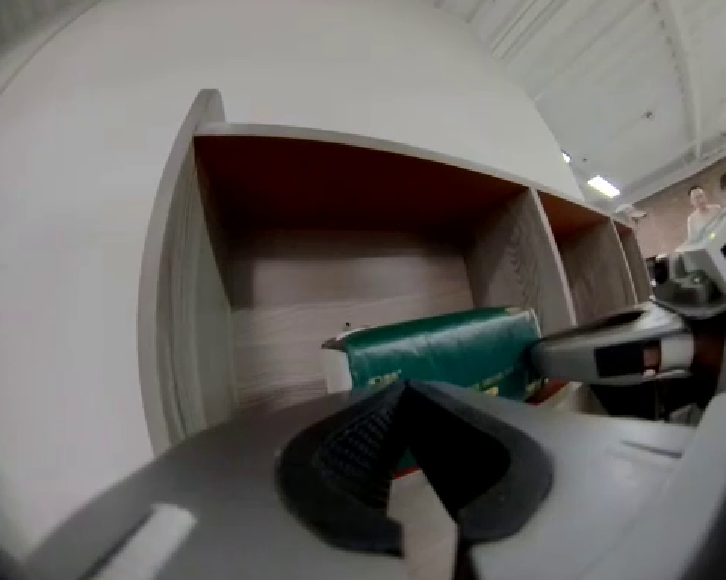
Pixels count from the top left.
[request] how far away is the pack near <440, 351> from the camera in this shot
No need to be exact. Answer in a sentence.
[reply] The pack near <440, 351> appears at a camera distance of 11 cm.
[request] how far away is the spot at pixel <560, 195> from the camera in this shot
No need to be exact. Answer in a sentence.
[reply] The spot at pixel <560, 195> appears at a camera distance of 21 cm.
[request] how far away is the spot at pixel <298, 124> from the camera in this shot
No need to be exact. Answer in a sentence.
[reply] The spot at pixel <298, 124> appears at a camera distance of 28 cm.
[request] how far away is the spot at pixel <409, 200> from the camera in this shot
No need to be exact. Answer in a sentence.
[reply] The spot at pixel <409, 200> appears at a camera distance of 21 cm.
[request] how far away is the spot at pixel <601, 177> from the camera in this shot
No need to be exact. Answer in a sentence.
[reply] The spot at pixel <601, 177> appears at a camera distance of 201 cm.
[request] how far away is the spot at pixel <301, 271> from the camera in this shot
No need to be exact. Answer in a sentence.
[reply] The spot at pixel <301, 271> appears at a camera distance of 24 cm.
